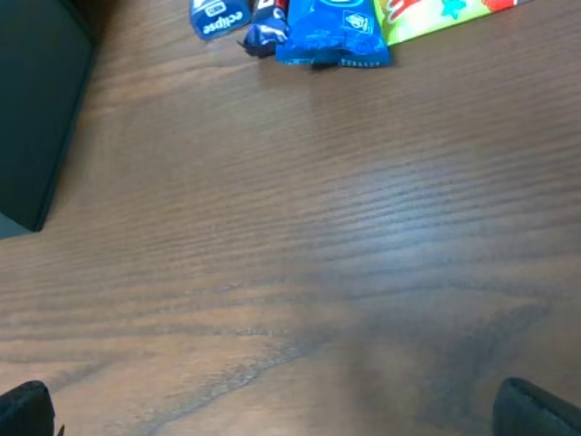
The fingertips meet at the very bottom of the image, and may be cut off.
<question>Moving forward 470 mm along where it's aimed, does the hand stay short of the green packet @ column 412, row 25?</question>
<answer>No.</answer>
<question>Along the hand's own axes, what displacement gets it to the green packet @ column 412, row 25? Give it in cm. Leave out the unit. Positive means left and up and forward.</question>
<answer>[-7.9, 8.0, 20.5]</answer>
